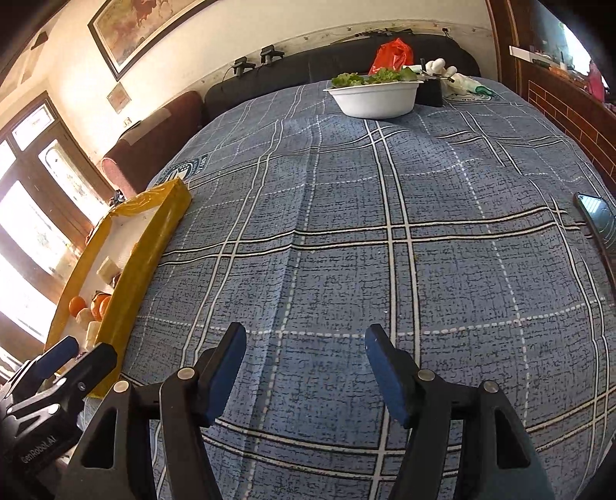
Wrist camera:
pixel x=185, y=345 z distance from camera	16.9 centimeters.
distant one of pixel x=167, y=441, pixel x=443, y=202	Pixel x=443, y=202.
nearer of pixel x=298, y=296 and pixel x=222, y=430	Pixel x=222, y=430.
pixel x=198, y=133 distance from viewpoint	57.5 centimeters.
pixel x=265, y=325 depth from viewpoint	16.1 centimeters.
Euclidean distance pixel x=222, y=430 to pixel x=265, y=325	8.1 centimeters.
